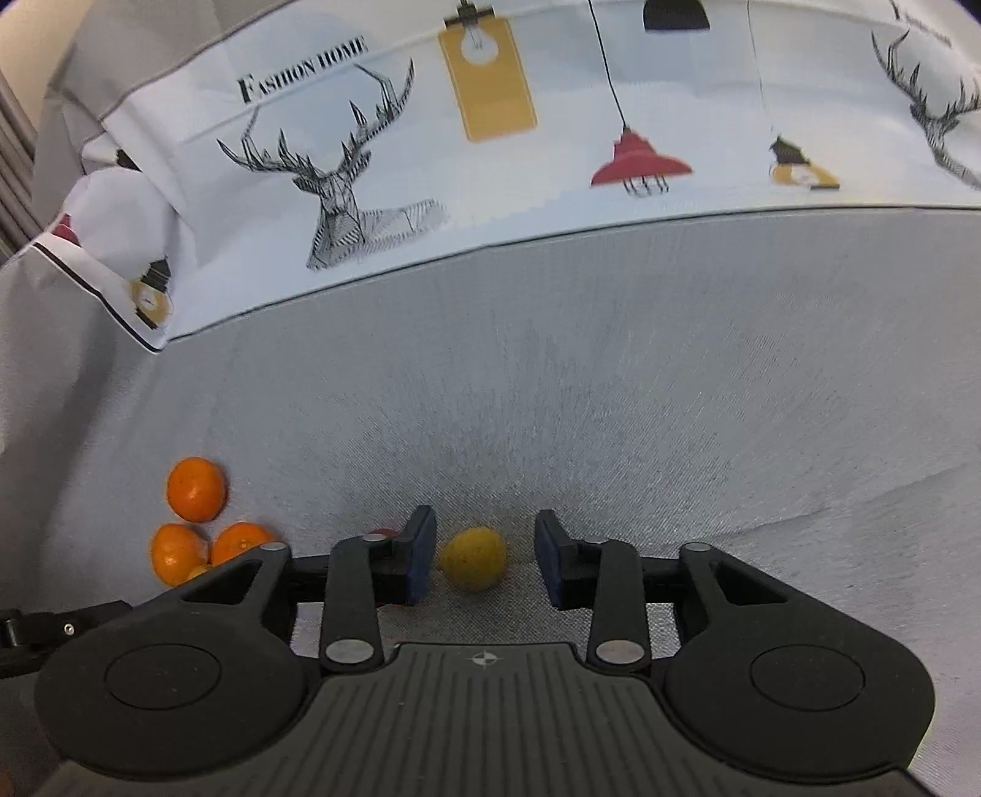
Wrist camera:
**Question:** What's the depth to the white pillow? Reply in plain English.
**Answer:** Roughly 32.2 cm.

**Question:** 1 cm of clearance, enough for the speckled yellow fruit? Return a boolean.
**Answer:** false

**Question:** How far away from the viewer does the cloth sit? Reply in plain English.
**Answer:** About 21.0 cm from the camera.

